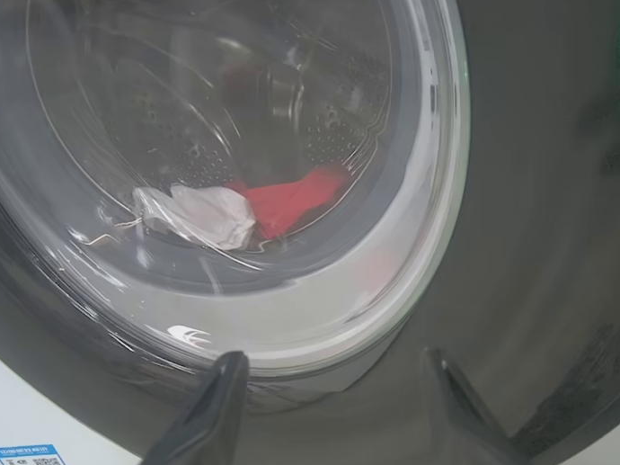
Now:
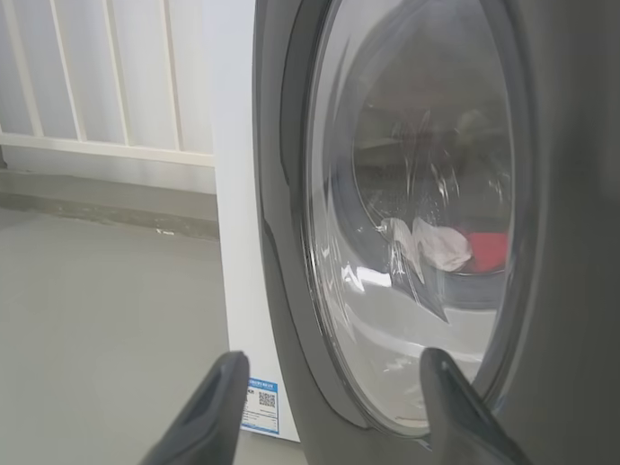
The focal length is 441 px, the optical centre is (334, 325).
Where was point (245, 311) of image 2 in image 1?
out of view
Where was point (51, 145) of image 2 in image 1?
out of view
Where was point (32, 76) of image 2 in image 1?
out of view
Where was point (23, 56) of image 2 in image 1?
out of view
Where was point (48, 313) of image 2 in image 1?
out of view
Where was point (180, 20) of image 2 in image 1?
out of view
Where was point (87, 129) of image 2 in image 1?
out of view
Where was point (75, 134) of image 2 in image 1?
out of view
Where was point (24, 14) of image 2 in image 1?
out of view
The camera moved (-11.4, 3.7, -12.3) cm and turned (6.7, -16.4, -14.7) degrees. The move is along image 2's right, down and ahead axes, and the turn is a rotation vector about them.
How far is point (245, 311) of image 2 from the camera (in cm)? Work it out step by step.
Match in image 1: out of view, so can't triangulate
Depth by eye ≈ 61.8 cm
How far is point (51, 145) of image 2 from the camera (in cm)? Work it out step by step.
Match in image 1: out of view, so can't triangulate
Depth by eye ≈ 147.0 cm
